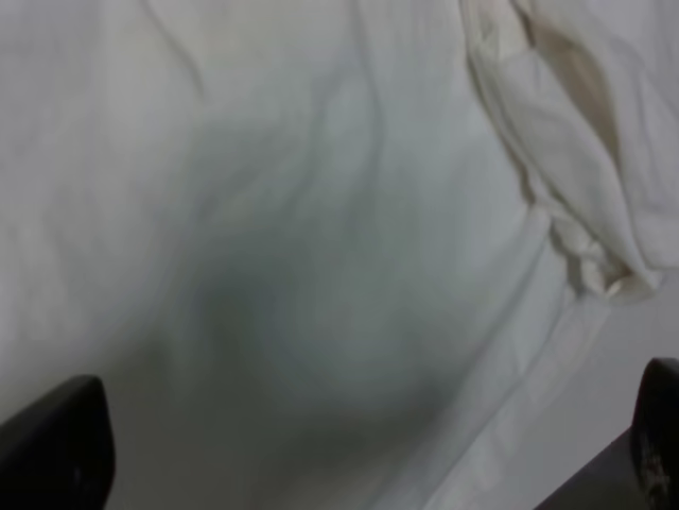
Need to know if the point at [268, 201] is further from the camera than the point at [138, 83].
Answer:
yes
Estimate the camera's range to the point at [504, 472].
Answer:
0.305 m
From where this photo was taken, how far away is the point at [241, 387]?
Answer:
0.217 m
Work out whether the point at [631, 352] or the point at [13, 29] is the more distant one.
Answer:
the point at [631, 352]
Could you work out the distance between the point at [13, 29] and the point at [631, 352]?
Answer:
0.335 m
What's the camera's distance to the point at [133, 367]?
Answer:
0.195 m
